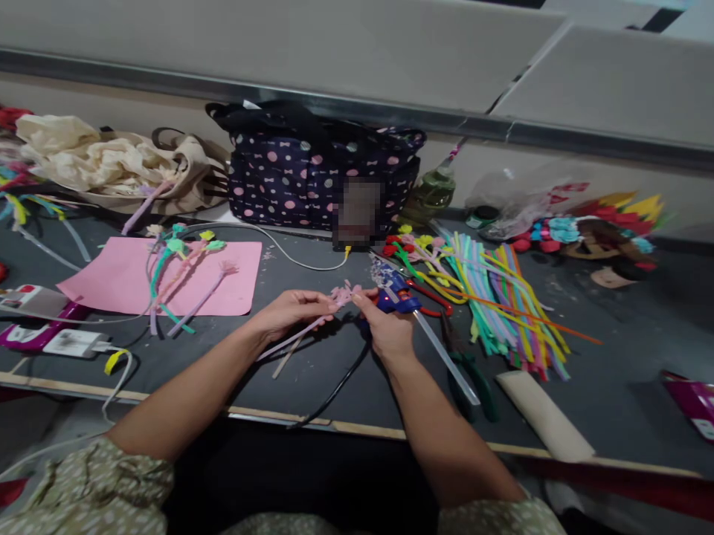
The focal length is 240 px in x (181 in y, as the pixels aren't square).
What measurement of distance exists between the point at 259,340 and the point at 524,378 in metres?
0.387

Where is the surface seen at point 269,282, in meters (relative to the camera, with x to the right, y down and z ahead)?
(-0.165, 0.037, 0.417)

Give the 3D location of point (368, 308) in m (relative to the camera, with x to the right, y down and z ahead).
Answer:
(0.013, 0.073, 0.322)

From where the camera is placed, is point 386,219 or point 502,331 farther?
point 386,219

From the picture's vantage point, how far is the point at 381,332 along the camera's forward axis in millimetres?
304

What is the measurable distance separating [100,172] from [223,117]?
0.274 metres

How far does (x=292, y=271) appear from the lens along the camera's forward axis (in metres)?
0.443

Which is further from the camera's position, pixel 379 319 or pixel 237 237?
pixel 237 237

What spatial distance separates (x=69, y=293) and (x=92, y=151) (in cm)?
36.7

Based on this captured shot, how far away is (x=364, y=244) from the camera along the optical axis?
0.513 meters

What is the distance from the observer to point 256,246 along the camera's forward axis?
1.519ft

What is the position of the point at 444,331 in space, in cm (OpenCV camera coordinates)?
(14.2, 14.3, 42.2)

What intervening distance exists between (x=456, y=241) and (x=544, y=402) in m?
0.384

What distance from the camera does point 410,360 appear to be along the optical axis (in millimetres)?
306

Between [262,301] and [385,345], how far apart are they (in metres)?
0.222

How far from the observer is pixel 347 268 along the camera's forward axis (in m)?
0.477

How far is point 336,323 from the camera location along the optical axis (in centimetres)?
39.4

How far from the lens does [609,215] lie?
0.642 metres

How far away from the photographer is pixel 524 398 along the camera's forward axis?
37.2 cm

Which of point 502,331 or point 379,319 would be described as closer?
point 379,319

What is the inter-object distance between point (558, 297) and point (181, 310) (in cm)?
74.2
